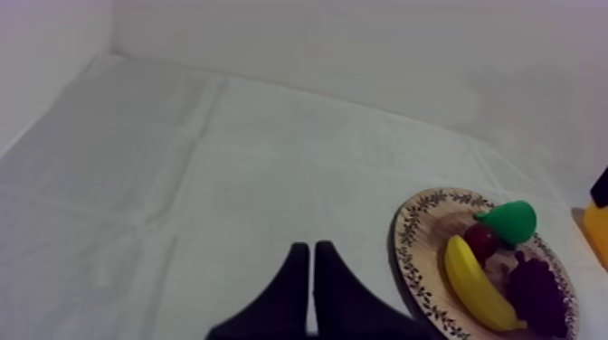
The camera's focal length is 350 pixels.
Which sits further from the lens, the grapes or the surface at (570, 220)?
The surface at (570, 220).
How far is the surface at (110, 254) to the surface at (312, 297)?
0.264 m.
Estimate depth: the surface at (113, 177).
0.369 m.
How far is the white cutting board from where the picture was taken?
No white cutting board in view.
